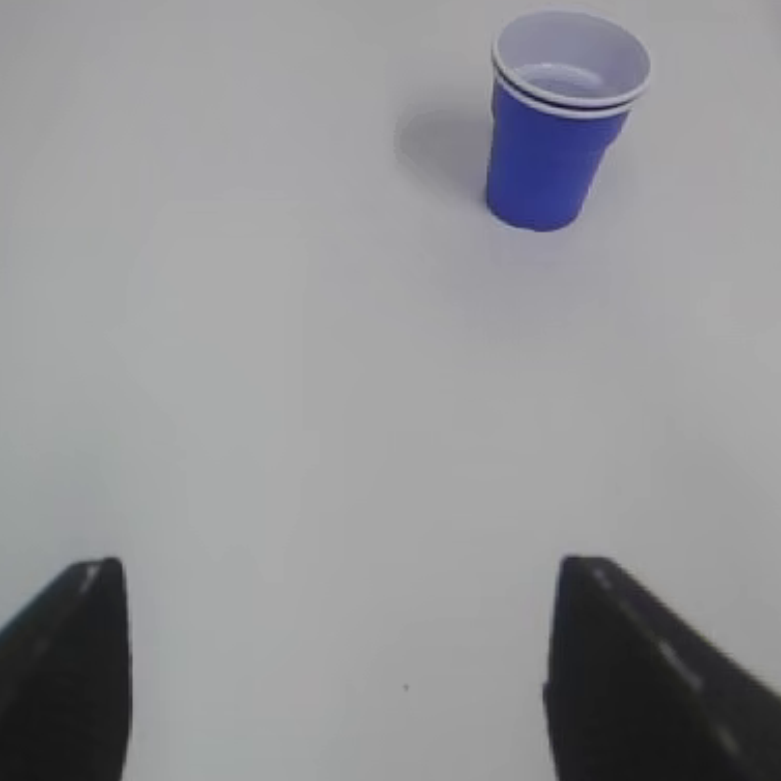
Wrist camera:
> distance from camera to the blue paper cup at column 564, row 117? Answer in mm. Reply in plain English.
The z-distance from the camera to the blue paper cup at column 564, row 117 is 448 millimetres.
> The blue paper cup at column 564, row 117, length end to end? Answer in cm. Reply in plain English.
The physical length of the blue paper cup at column 564, row 117 comes to roughly 10.1 centimetres.
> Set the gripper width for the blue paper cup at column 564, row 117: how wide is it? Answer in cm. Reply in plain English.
The estimated width of the blue paper cup at column 564, row 117 is 5.8 centimetres.
